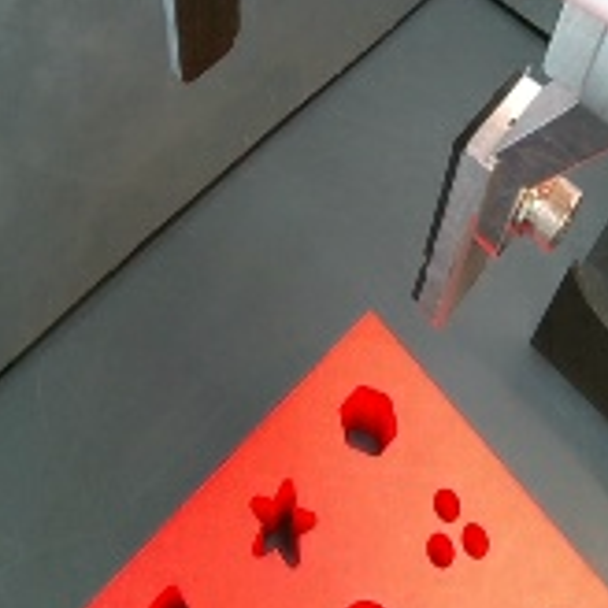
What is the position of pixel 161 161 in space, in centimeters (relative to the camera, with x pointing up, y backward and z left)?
(8.5, -45.2, 11.3)

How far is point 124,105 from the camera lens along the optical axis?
0.431 metres

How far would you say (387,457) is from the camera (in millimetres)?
343

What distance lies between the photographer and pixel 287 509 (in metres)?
0.350

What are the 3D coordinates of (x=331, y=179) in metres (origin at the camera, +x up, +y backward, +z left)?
(0.079, -0.492, -0.023)

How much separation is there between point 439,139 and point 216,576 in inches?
13.44

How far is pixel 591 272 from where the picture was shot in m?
0.456

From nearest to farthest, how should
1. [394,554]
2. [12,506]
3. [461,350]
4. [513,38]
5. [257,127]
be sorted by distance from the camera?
[394,554]
[12,506]
[461,350]
[257,127]
[513,38]

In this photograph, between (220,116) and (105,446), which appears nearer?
(105,446)

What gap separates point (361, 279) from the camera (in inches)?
17.77

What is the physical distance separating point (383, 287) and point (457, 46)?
9.12 inches

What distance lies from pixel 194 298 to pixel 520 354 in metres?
0.242

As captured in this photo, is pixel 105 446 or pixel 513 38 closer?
pixel 105 446

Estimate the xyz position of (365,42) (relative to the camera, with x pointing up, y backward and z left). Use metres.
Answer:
(0.189, -0.554, -0.059)

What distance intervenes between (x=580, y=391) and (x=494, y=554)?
142 millimetres

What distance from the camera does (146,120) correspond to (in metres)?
0.442

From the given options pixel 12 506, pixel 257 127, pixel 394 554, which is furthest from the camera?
pixel 257 127

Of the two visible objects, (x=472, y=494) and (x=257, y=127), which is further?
(x=257, y=127)

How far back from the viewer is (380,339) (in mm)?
372

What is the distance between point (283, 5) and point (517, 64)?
23.3 centimetres

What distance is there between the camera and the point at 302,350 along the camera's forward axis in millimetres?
425

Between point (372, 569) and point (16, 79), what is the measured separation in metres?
0.333

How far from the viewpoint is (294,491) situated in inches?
13.17
